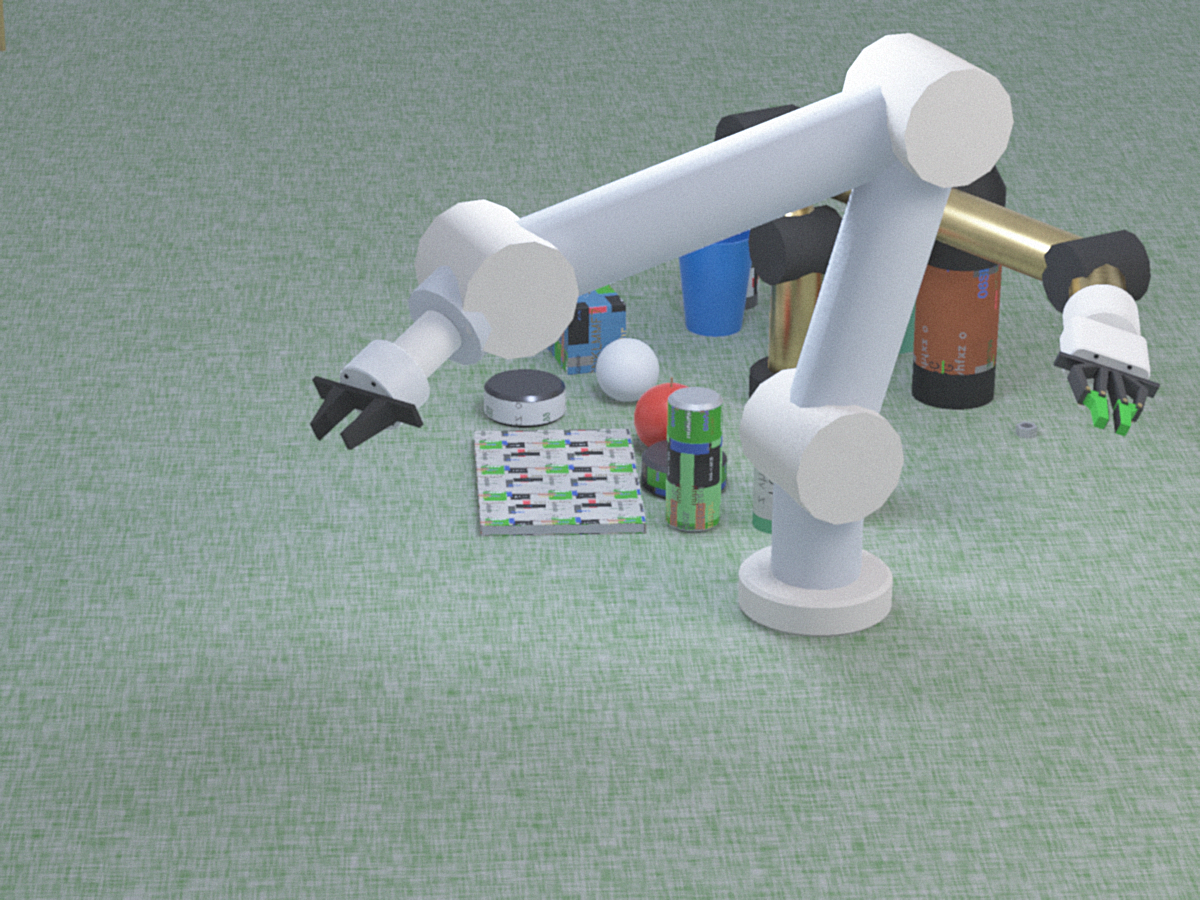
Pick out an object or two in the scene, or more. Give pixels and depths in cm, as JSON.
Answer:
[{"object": "ball", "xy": [627, 369], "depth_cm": 351.9}, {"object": "book", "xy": [558, 483], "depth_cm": 333.2}]

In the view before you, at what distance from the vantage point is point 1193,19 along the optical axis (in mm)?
4930

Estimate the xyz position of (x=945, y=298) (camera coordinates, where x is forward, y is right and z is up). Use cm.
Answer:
(350.2, 35.9, 15.7)

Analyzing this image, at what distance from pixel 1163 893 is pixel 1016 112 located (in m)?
2.033

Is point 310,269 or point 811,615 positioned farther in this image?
point 310,269

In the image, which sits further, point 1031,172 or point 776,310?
point 1031,172

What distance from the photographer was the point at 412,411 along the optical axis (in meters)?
2.817

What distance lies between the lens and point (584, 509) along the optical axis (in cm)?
327.5

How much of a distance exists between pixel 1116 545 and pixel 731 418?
47.3 cm

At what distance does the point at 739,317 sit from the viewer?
374.0cm

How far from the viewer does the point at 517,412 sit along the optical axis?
11.420 feet

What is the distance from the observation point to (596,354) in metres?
3.626

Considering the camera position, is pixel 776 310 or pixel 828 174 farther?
pixel 776 310

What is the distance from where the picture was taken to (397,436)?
3467 millimetres

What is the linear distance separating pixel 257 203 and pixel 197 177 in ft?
0.422

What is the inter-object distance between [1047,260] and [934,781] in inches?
27.20

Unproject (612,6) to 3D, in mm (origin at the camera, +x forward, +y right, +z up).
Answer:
(4965, 18, 653)

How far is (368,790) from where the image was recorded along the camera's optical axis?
9.121ft
